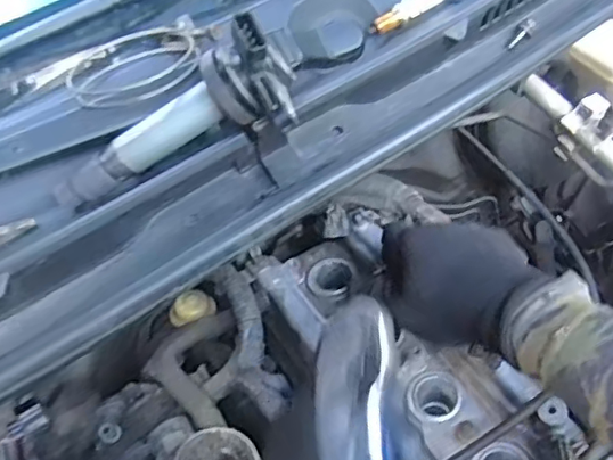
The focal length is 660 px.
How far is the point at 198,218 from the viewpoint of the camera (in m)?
0.398

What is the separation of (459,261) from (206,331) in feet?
0.812

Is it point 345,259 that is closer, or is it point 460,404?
point 460,404

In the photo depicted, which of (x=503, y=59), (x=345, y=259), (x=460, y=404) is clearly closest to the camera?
(x=503, y=59)

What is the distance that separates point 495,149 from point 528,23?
0.295m

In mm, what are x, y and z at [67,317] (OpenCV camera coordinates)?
(-120, 43, 382)

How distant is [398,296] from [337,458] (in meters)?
0.182

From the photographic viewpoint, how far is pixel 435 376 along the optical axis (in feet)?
1.851

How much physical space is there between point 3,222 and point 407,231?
0.256 m

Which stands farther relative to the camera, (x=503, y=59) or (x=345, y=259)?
(x=345, y=259)

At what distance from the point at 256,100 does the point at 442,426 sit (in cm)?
31.2

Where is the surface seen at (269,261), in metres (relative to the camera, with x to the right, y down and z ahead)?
(-0.030, 0.027, 0.646)

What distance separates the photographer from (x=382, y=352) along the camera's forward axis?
1.156ft

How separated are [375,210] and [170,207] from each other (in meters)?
0.311

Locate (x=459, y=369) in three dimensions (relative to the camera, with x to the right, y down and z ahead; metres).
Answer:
(0.132, 0.117, 0.561)

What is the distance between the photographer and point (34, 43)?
423 mm

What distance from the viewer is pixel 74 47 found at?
43.3cm

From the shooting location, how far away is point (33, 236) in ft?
1.351

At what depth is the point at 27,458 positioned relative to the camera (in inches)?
28.57

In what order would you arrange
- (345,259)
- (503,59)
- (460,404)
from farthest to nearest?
(345,259), (460,404), (503,59)

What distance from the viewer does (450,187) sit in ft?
2.795

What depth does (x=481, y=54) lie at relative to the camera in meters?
0.436
